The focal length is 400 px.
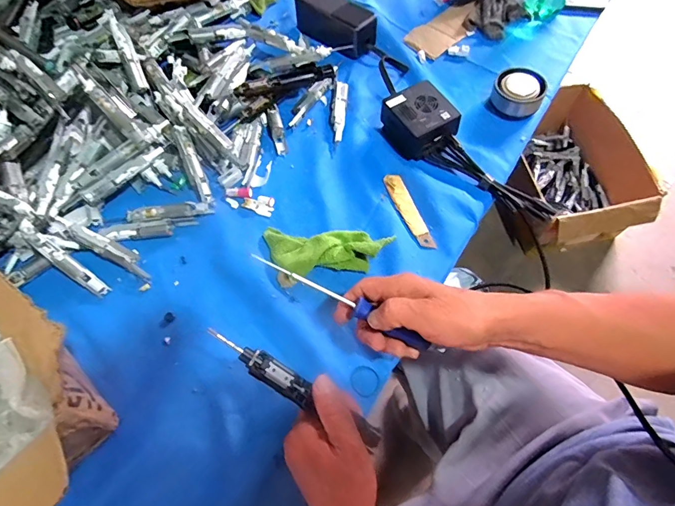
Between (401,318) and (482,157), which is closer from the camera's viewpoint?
(401,318)

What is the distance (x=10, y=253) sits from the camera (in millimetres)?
471

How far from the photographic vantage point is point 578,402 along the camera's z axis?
45.0 centimetres

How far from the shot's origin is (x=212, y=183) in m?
0.516

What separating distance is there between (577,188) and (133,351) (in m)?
1.200

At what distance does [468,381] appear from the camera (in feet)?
1.646

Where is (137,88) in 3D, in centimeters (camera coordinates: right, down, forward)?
(-26.6, -21.9, 54.0)

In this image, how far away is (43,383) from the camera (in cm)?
30.9

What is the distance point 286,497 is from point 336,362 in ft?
0.410

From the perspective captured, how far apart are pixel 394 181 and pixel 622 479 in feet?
1.201

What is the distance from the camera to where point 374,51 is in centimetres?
60.2

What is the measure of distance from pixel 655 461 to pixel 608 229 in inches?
30.22

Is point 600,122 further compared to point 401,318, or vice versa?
point 600,122

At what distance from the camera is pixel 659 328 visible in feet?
1.028

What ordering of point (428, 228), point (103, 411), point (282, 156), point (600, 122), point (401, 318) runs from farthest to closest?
point (600, 122) → point (282, 156) → point (428, 228) → point (103, 411) → point (401, 318)

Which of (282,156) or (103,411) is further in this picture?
(282,156)

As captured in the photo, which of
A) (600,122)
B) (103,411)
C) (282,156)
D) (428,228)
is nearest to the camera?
(103,411)

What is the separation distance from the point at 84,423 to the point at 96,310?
5.65 inches

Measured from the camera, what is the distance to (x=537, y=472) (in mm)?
405

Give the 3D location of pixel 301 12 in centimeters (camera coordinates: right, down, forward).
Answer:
(-5.4, -37.3, 61.7)

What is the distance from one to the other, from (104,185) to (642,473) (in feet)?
2.037

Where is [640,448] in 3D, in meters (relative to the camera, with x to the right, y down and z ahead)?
(0.276, 0.178, 0.351)

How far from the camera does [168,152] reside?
52.6 centimetres
